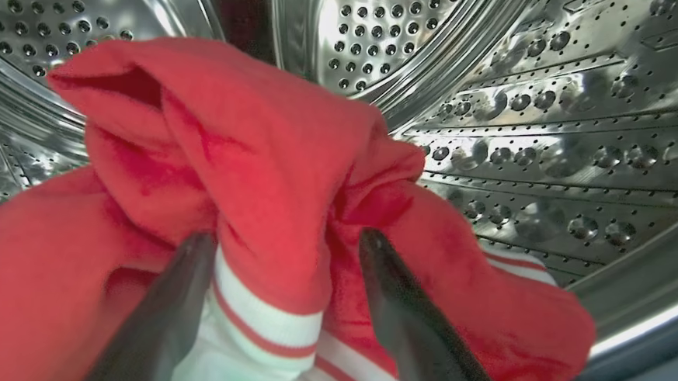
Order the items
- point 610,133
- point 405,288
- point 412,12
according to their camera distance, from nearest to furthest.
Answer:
point 405,288 < point 610,133 < point 412,12

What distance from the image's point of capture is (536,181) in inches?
10.21

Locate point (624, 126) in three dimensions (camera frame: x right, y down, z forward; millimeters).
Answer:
(161, -37, 229)

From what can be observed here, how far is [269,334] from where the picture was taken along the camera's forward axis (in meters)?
0.09

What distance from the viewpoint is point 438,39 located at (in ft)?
1.12

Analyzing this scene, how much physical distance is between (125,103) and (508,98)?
0.28 m

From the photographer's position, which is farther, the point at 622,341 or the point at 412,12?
the point at 412,12

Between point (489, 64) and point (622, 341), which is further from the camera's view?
point (489, 64)

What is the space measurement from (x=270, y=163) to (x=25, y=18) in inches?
11.82

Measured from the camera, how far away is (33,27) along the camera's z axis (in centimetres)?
25.8

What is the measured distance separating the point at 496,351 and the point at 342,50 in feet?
0.92

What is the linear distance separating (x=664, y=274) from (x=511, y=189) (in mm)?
160

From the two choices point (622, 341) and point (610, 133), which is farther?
point (610, 133)

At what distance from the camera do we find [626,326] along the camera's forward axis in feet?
0.36

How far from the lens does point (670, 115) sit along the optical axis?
0.695 ft

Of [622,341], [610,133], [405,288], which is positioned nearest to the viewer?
[405,288]

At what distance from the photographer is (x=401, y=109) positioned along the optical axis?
0.36m

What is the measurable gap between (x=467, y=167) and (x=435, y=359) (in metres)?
0.25

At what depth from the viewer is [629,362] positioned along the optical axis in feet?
0.34

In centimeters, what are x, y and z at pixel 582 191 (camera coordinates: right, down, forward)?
(14.0, 0.0, 23.7)

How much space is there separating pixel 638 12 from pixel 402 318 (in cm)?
25.8

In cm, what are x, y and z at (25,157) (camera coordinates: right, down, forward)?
(-24.9, -2.6, 27.2)

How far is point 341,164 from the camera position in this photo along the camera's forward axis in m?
0.10
